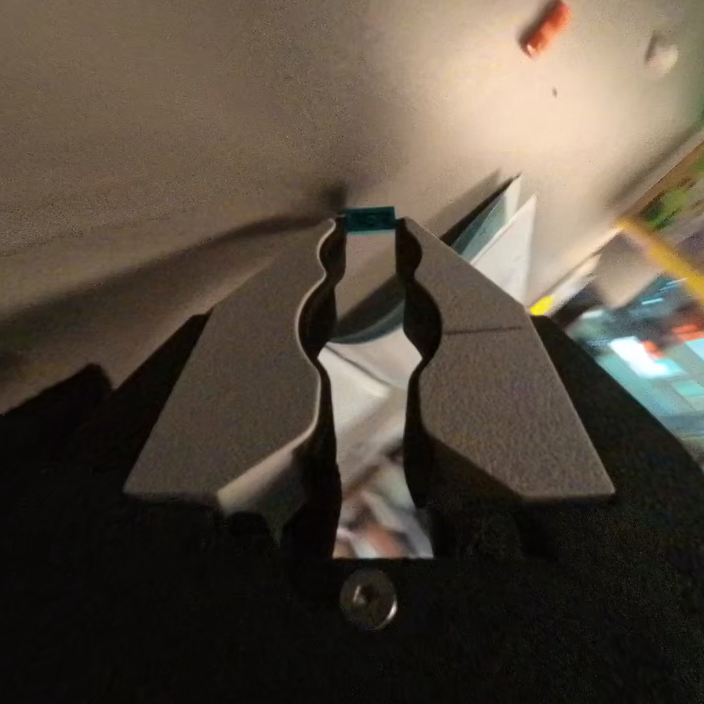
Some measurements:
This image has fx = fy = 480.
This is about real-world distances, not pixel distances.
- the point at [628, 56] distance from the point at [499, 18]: 10.3 centimeters
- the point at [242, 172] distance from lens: 10.8 centimeters
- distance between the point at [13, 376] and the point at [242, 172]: 7.3 centimeters
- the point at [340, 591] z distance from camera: 5.7 centimeters
